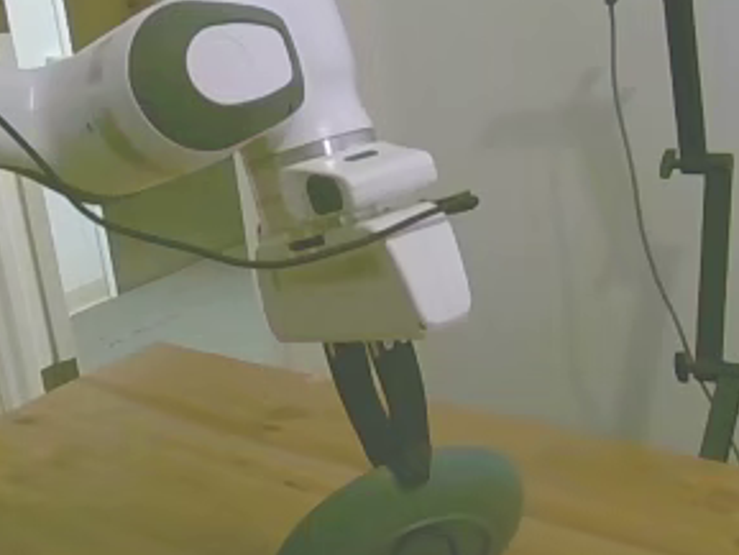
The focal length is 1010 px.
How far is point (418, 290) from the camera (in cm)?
55.4
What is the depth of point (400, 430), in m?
0.622
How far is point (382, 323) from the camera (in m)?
0.592
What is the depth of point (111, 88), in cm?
54.9
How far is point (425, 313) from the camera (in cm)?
55.4
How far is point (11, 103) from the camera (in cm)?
60.3
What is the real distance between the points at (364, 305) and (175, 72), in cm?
18.1
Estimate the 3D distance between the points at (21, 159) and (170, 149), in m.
0.116
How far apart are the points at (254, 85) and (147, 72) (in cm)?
6.1
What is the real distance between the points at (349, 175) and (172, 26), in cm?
12.7
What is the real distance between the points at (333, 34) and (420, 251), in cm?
15.0
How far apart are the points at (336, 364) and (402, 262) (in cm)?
14.1
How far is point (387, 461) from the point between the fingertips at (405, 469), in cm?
1.8
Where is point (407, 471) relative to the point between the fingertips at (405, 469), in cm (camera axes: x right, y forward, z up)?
-0.1, -2.6, 0.5
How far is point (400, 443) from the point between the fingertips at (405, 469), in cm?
3.6
